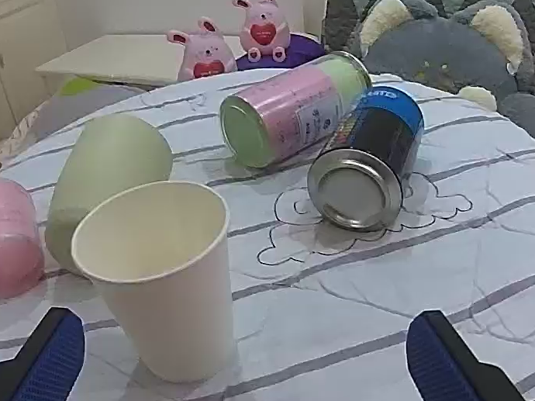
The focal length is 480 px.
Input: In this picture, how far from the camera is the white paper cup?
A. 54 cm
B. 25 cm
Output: B
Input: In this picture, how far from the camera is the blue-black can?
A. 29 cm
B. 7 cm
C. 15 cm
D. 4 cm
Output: A
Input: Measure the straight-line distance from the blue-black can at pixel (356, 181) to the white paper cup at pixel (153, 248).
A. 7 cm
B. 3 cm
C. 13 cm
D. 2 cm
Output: C
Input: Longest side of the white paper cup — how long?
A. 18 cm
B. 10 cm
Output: B
